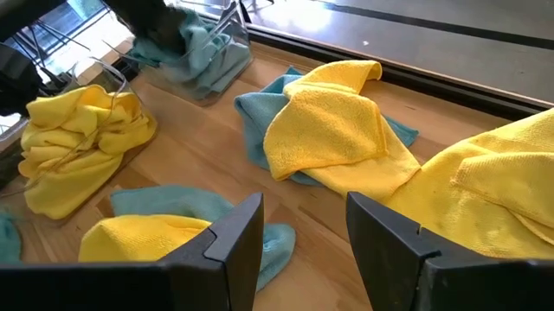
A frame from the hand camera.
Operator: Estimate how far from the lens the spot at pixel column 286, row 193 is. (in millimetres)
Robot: 358
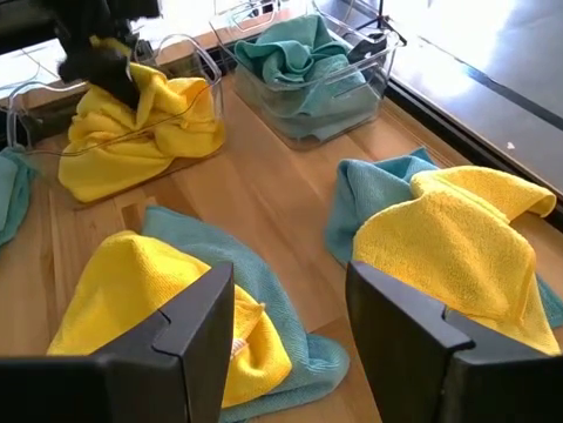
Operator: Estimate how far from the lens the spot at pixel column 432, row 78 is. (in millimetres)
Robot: 2132
